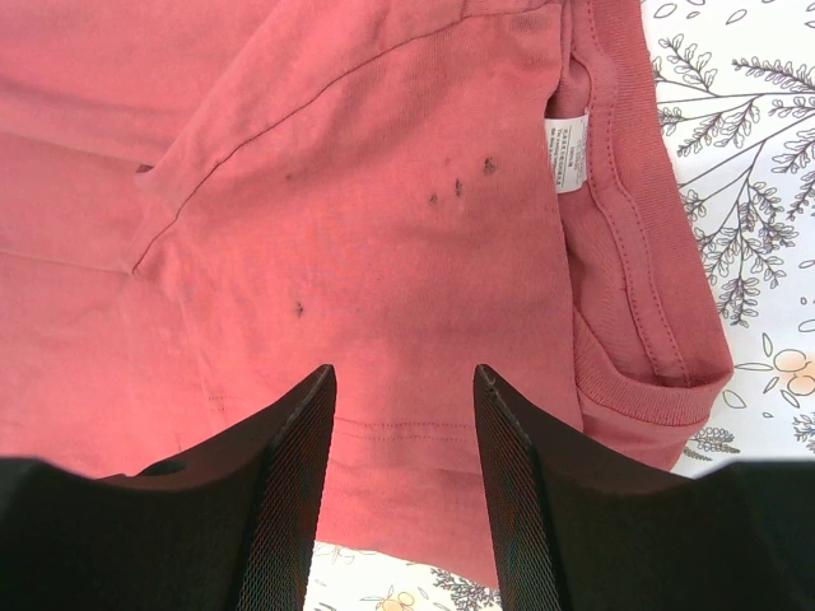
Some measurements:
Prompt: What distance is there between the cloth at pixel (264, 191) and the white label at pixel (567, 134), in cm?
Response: roughly 12.2 cm

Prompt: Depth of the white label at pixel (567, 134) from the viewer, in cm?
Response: roughly 16.1 cm

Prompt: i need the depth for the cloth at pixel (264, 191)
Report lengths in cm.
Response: roughly 20.9 cm

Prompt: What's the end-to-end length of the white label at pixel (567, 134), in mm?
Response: roughly 25 mm

